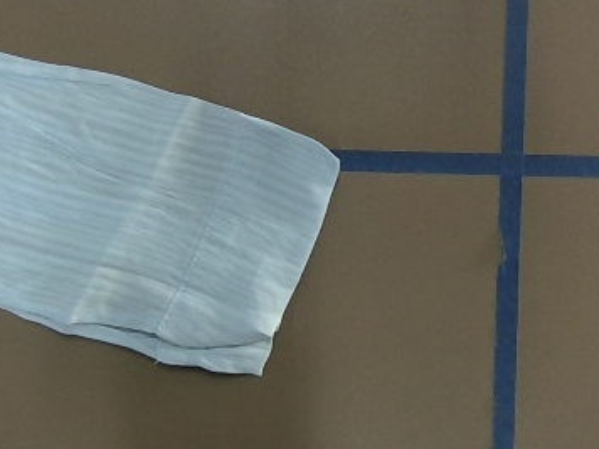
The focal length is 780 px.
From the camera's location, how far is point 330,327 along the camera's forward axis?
14.12 inches

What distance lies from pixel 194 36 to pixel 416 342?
0.177m

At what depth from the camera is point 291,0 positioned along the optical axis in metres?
0.366

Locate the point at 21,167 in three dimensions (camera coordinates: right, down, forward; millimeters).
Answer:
(-132, -27, 370)

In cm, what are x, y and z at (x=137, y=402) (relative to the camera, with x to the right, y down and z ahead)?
(-7.6, 8.4, 36.3)

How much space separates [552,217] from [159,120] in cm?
18.7

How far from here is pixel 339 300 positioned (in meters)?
0.359

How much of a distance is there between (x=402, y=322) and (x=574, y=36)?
6.00 inches

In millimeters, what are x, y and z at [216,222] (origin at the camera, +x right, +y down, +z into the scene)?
(-39, -1, 361)

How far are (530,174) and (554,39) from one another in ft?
0.206

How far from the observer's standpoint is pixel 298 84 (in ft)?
1.196

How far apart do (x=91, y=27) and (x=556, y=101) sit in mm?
220

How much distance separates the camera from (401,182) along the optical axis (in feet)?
1.177

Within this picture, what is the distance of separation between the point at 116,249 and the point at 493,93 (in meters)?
0.188

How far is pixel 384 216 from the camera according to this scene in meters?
0.359

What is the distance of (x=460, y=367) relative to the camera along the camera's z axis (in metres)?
0.353

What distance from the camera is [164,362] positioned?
36.2 centimetres

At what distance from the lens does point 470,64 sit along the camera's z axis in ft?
1.176
